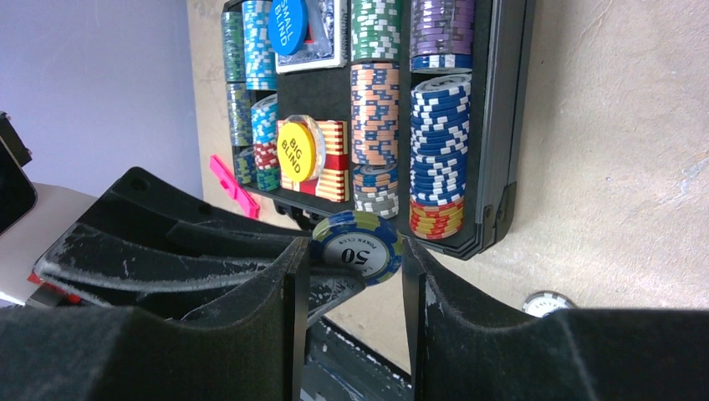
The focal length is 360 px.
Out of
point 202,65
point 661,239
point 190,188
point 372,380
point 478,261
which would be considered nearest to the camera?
point 661,239

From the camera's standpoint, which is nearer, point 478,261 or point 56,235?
point 56,235

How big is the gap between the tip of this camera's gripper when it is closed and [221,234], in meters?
0.06

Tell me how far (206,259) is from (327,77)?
0.19 metres

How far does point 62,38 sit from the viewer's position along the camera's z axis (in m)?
0.53

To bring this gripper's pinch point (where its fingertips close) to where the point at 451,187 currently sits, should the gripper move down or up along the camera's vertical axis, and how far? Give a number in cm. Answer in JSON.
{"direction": "up", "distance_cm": 2.7}

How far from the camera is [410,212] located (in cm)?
24.7

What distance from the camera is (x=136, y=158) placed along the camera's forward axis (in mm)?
632

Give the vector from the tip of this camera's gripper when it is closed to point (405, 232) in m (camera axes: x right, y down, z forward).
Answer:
(0.033, 0.004, 0.111)

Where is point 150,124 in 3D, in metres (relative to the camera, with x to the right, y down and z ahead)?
(-0.372, -0.145, 0.635)

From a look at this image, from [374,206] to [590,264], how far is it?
14.4 centimetres

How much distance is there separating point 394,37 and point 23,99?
1.930ft

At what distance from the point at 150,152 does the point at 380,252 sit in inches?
25.05

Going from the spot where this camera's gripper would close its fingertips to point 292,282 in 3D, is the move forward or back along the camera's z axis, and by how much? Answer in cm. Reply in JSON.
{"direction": "back", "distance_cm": 5.1}

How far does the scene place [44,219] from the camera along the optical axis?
15.8cm

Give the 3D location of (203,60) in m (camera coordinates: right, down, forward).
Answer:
(-0.253, -0.235, 0.579)

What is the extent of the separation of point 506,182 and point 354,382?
1.029 feet

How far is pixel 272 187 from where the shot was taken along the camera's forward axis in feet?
1.22

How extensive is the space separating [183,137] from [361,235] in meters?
0.64

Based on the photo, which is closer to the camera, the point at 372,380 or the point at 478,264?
the point at 478,264

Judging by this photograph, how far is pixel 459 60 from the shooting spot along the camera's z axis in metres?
0.20

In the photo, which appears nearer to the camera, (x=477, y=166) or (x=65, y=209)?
(x=65, y=209)

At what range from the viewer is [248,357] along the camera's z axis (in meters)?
0.06

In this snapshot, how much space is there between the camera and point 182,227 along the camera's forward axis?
166 mm

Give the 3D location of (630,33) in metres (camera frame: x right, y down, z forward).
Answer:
(0.144, -0.092, 0.191)

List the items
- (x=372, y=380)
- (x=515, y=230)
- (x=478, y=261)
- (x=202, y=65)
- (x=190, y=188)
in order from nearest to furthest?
1. (x=515, y=230)
2. (x=478, y=261)
3. (x=372, y=380)
4. (x=202, y=65)
5. (x=190, y=188)

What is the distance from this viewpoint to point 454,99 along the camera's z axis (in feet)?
0.68
